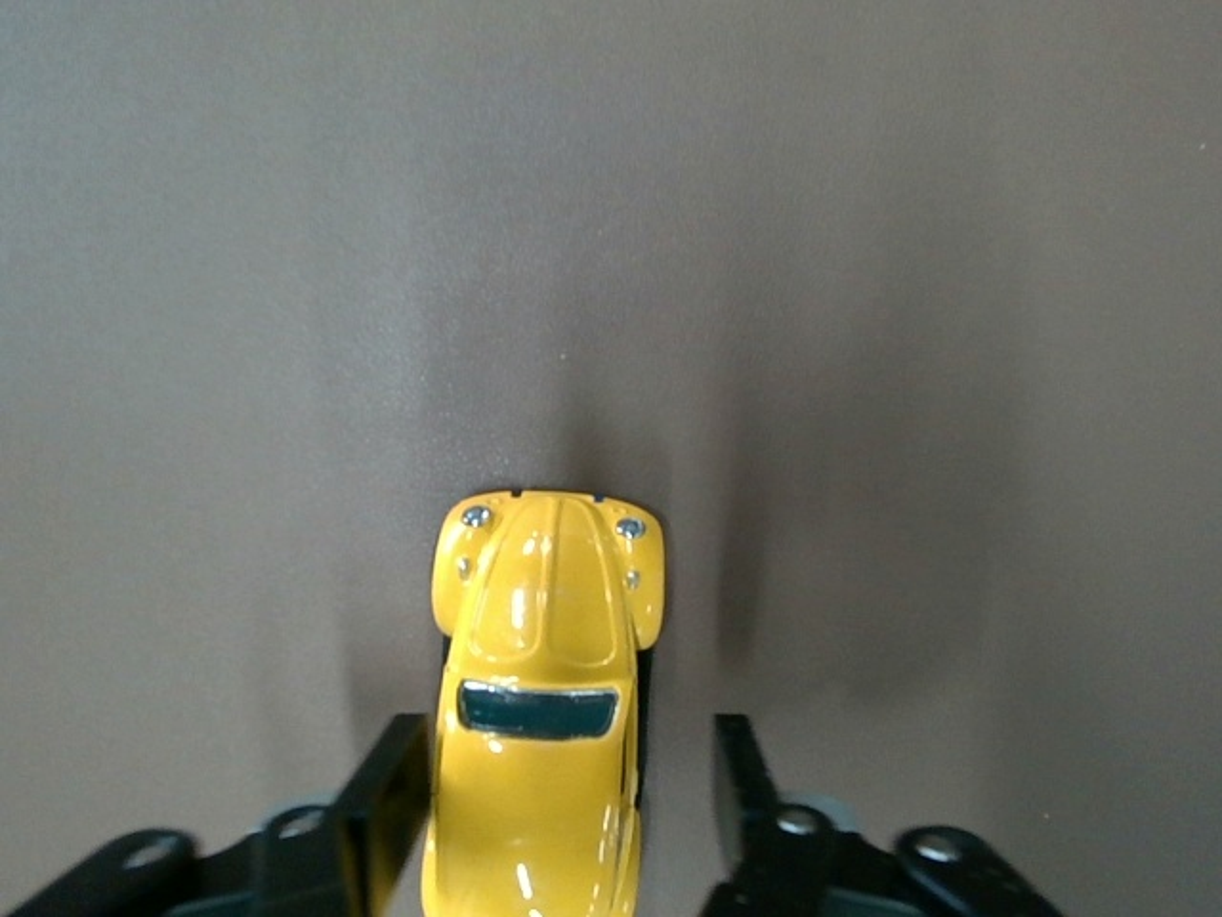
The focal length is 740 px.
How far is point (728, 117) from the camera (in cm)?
15.9
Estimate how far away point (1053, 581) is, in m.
0.168
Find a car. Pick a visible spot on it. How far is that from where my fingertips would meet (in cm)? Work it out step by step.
Where the fingertips would meet: pixel (570, 746), depth ≈ 16.4 cm
Car: pixel (545, 726), depth ≈ 13.5 cm
Forward = object depth − fingertip depth = 13.5 − 16.4 = -2.9 cm
Right of the fingertips ≈ -0.3 cm
Down from the fingertips ≈ -1.5 cm
Distance = √(forward² + right² + down²) = √((-2.9)² + (-0.3)² + (-1.5)²) = 3.3 cm
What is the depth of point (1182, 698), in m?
0.171
